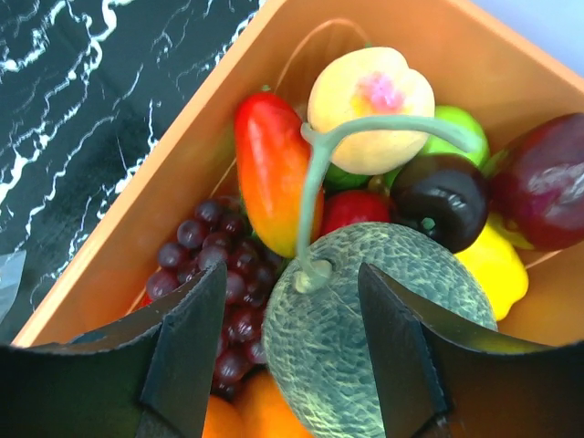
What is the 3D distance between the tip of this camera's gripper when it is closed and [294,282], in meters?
0.02

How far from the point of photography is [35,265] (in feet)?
1.06

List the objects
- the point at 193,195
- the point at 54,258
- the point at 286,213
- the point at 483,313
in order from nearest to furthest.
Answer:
the point at 483,313 < the point at 286,213 < the point at 193,195 < the point at 54,258

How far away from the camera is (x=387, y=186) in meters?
0.25

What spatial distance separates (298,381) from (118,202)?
0.12 metres

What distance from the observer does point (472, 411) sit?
0.06 meters

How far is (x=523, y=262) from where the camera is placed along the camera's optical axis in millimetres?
287

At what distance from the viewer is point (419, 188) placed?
209mm

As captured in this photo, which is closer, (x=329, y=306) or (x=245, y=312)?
(x=329, y=306)

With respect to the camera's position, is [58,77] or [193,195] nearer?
[193,195]

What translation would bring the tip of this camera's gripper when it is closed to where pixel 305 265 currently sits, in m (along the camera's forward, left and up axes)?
(0.016, -0.006, -0.001)

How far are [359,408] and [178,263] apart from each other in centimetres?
14.7

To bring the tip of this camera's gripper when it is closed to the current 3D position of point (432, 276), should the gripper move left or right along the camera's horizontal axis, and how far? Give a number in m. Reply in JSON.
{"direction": "right", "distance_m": 0.061}

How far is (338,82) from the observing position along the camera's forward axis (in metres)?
0.20

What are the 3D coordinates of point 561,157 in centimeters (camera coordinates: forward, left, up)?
(20.4, -15.4, 3.8)

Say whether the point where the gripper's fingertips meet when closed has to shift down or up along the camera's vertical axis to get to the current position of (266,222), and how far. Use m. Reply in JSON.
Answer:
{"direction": "up", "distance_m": 0.020}

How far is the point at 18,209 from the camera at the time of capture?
326 millimetres

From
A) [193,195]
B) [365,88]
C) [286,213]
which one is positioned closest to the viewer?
[365,88]

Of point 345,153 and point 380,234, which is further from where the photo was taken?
point 345,153

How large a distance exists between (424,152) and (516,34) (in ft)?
0.27

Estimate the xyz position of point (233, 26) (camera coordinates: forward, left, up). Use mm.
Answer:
(367, 65, 203)

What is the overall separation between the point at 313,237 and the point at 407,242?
82 mm

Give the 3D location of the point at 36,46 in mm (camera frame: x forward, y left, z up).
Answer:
(342, 252, 171)

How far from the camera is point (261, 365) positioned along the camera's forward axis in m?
0.27

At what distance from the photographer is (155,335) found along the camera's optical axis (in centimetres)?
7.6

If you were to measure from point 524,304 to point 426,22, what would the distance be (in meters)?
0.22

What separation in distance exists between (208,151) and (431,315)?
0.17m
